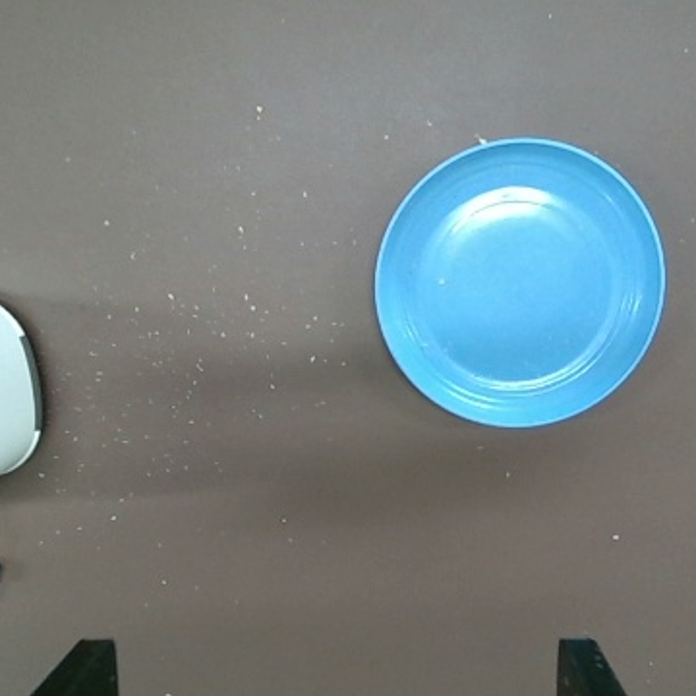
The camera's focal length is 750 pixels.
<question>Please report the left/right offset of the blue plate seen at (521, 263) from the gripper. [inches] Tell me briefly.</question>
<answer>About 4.1 inches right, I think.</answer>
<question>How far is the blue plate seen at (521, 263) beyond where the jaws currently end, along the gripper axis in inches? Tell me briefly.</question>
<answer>I'd say 14.8 inches.</answer>
